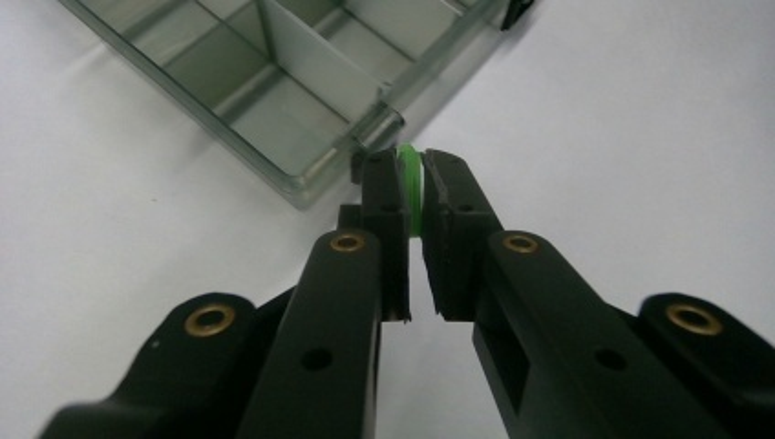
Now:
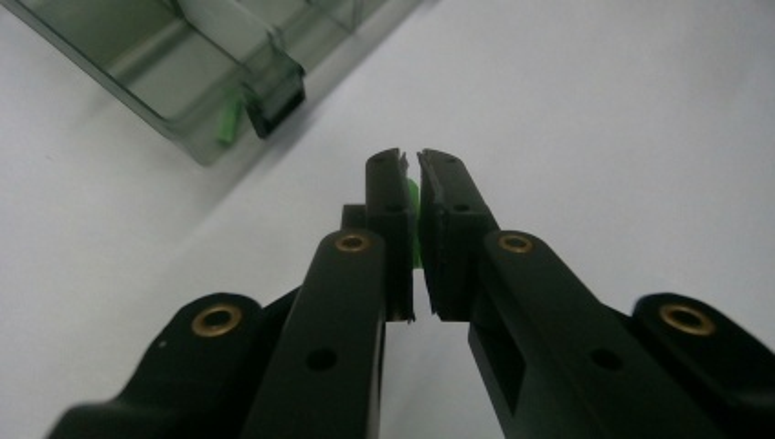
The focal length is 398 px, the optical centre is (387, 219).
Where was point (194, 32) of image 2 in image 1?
[285, 75]
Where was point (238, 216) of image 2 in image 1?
hidden
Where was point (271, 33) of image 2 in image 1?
[382, 90]
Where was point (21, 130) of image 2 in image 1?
[129, 172]
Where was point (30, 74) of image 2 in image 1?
[136, 117]
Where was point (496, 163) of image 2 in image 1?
[577, 210]
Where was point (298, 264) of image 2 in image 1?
hidden
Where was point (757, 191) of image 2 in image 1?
out of view
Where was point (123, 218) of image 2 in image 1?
[224, 260]
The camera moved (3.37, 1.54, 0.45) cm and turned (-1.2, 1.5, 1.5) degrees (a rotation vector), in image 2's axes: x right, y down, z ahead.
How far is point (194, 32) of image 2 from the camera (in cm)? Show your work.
Match in image 1: (285, 75)
Lens distortion: small
Corrected for the turn = (285, 75) rotated by (1.2, -1.5, -1.5) degrees = (269, 67)
Disparity in x = 269 - 194 = 75 px
Pixels from centre = 269 - 387 = -118 px
Depth = (focal length * move right - pixels from centre * move ahead) / disparity = (398 * 3.37 - (-118) * 0.45) / 75 = (1341.26 - (-53.1)) / 75 = 1394.36 / 75 = 18.6 cm
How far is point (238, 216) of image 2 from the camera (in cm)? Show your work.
Match in image 1: hidden, so can't triangulate
Estimated depth: about 16.1 cm
